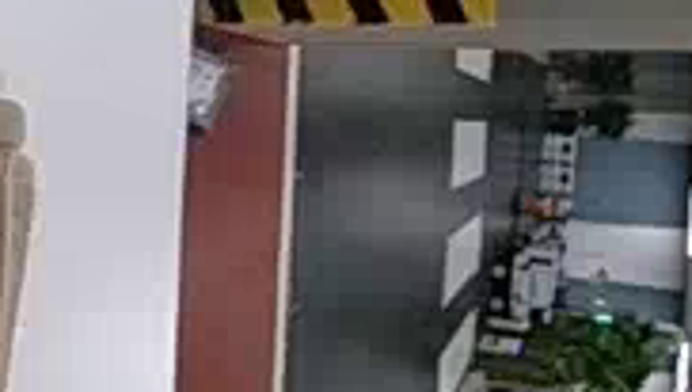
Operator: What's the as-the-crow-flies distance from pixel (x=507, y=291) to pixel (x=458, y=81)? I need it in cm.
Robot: The distance is about 362.3 cm.
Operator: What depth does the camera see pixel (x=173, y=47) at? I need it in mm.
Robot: Approximately 467 mm.
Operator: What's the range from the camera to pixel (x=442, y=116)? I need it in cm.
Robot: Estimated at 617.2 cm.
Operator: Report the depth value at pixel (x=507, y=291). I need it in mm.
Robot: 9527 mm from the camera.
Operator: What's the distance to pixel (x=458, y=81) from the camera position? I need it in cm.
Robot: Around 661.1 cm.
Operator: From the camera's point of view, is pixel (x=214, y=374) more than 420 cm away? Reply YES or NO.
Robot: NO.
